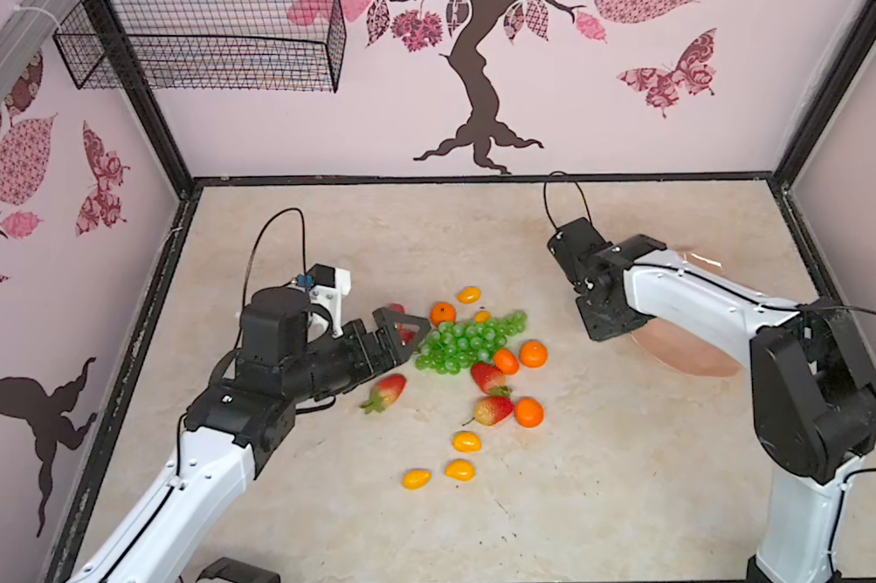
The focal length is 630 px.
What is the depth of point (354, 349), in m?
0.702
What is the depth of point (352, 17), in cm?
101.3
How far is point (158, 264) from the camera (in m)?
1.168
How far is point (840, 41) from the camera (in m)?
1.066
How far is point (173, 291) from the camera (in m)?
1.084
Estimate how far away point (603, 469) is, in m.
0.885
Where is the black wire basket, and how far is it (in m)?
(172, 19), 0.956 m
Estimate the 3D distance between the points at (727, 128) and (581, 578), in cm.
84.7
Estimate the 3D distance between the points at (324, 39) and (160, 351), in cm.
56.1
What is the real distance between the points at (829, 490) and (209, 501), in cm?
52.6
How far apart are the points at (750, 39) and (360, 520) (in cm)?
97.7
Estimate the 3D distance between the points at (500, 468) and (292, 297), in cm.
42.0
